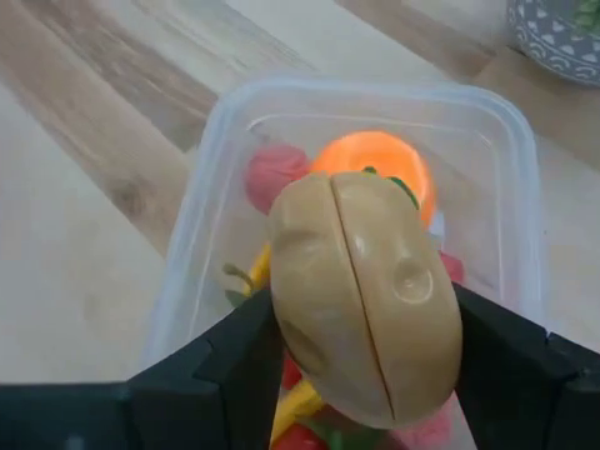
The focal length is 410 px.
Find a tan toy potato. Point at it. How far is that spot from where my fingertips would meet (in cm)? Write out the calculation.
Where the fingertips would meet: at (362, 297), depth ≈ 10.9 cm
Tan toy potato: at (363, 296), depth ≈ 7.1 cm
Forward = object depth − fingertip depth = 7.1 − 10.9 = -3.8 cm
Right of the fingertips ≈ -0.4 cm
Down from the fingertips ≈ -0.6 cm
Distance = √(forward² + right² + down²) = √((-3.8)² + (-0.4)² + (-0.6)²) = 3.9 cm
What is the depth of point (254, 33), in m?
0.245
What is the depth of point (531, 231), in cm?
13.9
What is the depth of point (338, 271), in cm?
7.2
